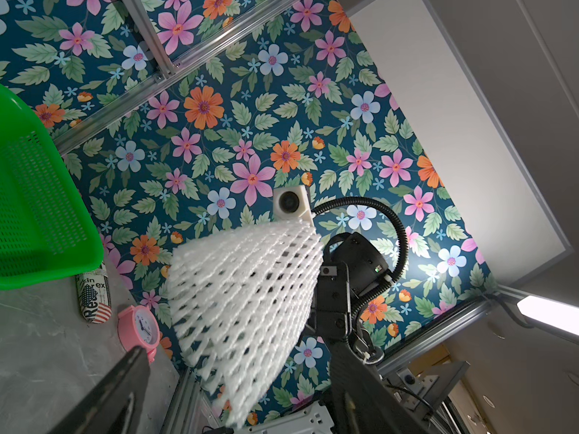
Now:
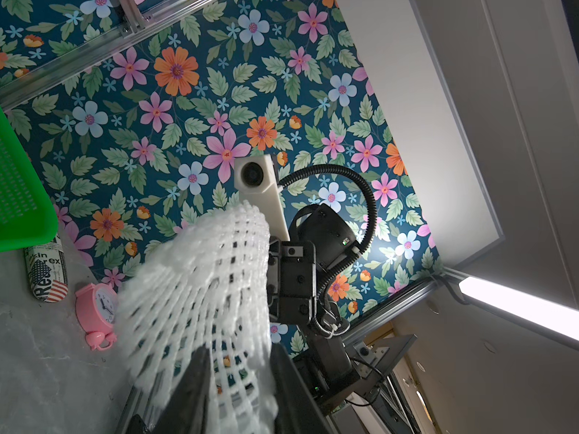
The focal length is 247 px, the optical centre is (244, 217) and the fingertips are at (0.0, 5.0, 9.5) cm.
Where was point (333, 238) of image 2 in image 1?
[365, 264]
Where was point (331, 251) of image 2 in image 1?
[363, 278]
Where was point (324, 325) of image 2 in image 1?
[356, 351]
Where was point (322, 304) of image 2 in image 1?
[355, 330]
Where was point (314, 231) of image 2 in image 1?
[347, 256]
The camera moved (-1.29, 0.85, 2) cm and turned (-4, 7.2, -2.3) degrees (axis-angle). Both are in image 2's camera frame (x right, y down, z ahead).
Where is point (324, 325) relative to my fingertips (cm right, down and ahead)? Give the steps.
Same point in image 1: (356, 351)
Lens distortion: small, but non-square pixels can throw off triangulation
Depth by eye ≈ 30.9 cm
Right of the camera ≈ 10.0 cm
Down from the camera ≈ 12.7 cm
From the fingertips = (right, down, depth) - fingertips = (10.0, 12.7, 30.9) - (0.0, 5.0, 9.5) = (10.0, 7.7, 21.4) cm
Is that point where the fingertips would close? no
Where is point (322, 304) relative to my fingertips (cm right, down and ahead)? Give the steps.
Same point in image 1: (355, 330)
Lens distortion: small
Without the rotation = (355, 330) rotated by (4, -7.2, 2.3) degrees = (313, 309)
Disparity in x = 313 - 322 = -9 px, too small to triangulate
Depth by eye ≈ 30.2 cm
Right of the camera ≈ 9.6 cm
Down from the camera ≈ 10.1 cm
From the fingertips = (right, down, depth) - fingertips = (9.6, 10.1, 30.2) - (0.0, 5.0, 9.5) = (9.6, 5.1, 20.7) cm
Is that point where the fingertips would close? no
